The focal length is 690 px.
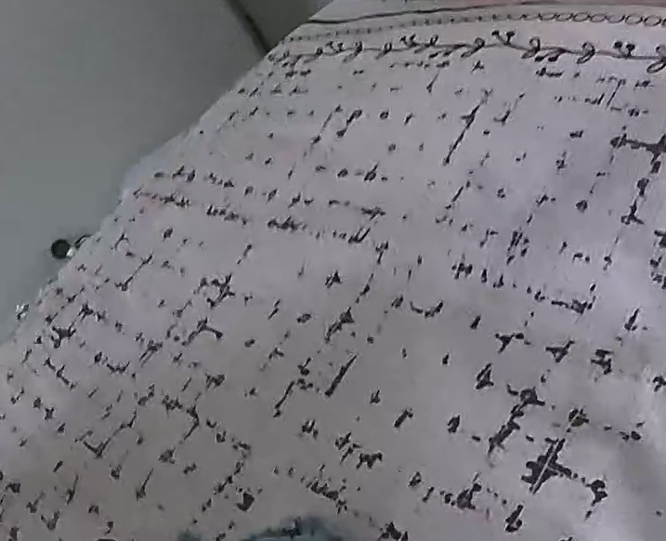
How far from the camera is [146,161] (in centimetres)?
142.4

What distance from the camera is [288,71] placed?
1.597ft

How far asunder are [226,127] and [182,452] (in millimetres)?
252

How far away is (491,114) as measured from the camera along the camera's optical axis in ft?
1.102

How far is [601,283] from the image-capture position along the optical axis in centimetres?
24.5

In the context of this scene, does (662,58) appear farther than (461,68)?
No

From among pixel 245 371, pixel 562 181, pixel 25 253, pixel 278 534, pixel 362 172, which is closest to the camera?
pixel 278 534

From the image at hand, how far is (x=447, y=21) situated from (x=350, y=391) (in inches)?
10.43

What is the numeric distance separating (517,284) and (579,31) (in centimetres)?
17.2

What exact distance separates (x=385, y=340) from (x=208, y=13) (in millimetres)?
1392

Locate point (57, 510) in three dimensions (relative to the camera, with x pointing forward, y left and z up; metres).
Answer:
(0.307, 0.136, -0.115)

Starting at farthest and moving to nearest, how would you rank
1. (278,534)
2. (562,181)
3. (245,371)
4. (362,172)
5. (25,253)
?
(25,253) > (362,172) > (245,371) > (562,181) > (278,534)

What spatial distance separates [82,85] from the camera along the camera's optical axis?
1337 mm

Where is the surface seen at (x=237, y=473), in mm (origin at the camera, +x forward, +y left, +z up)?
(274, 39, -83)

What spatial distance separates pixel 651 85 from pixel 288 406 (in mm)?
225

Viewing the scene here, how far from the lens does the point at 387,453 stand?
242 millimetres

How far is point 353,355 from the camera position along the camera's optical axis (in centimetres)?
28.4

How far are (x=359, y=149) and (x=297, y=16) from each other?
116.3 centimetres

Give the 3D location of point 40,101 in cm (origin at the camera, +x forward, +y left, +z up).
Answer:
(128.3, 57.5, 35.6)

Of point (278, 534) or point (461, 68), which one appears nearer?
point (278, 534)

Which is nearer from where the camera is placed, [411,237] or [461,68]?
[411,237]

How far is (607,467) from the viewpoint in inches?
7.71

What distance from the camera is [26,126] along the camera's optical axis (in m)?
1.274
